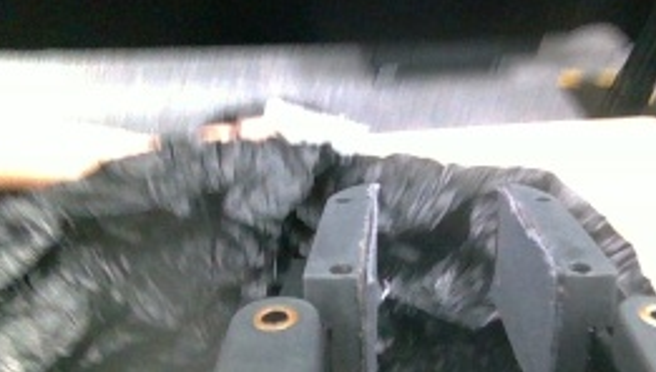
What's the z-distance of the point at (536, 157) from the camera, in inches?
The camera is 23.7in from the point at (536, 157).
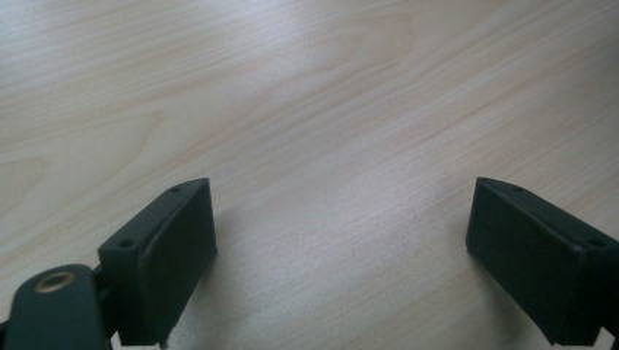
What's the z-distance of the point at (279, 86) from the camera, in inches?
The camera is 6.0in from the point at (279, 86).
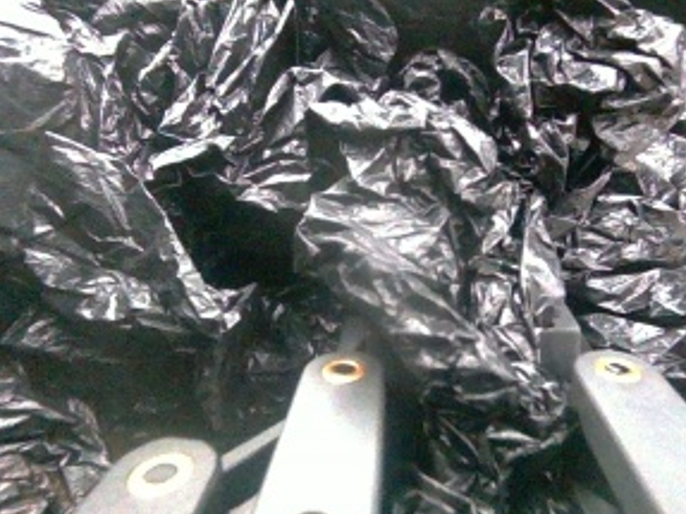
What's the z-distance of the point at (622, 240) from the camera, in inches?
The camera is 4.9in from the point at (622, 240).
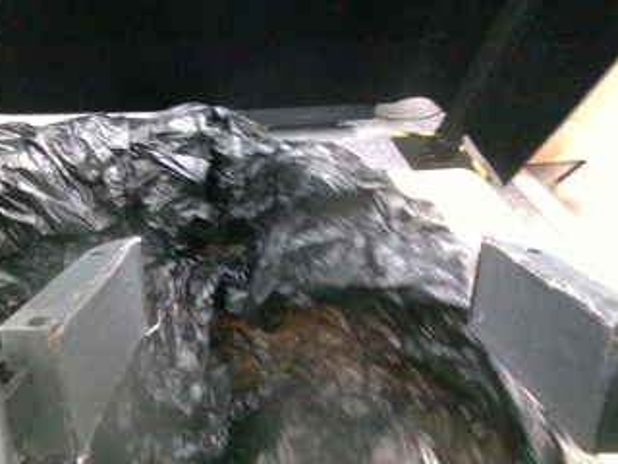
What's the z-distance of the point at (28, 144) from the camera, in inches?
The camera is 6.7in from the point at (28, 144).
